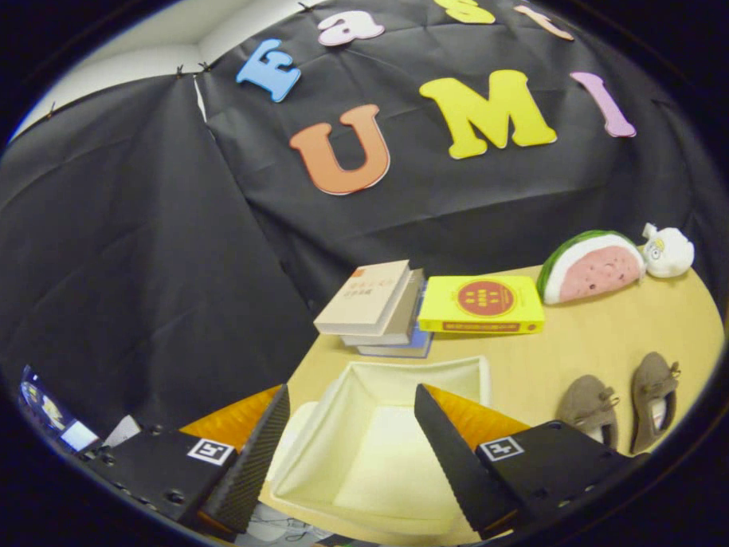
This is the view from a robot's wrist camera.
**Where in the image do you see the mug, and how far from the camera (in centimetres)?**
no mug in view

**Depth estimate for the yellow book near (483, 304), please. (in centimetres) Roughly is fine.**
52 centimeters

